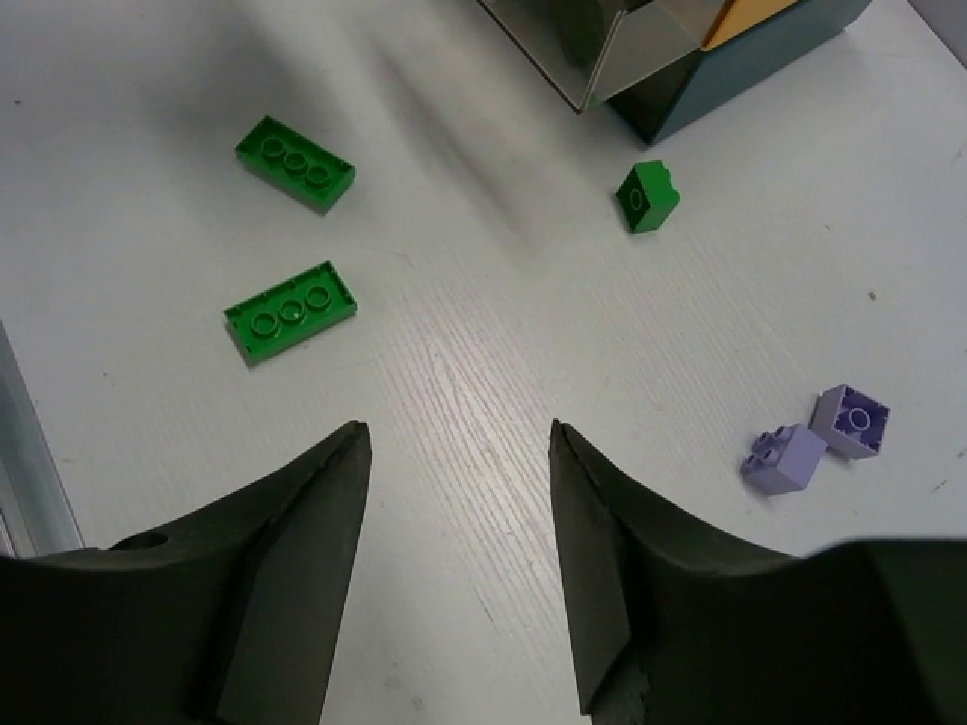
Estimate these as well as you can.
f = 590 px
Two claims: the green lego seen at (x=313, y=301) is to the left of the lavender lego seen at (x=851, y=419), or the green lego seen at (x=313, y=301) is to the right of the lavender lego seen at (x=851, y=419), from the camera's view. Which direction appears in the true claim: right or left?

left

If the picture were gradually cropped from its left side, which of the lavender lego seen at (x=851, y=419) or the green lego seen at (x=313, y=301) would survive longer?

the lavender lego

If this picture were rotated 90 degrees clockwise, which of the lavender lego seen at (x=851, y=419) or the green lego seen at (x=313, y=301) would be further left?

the lavender lego

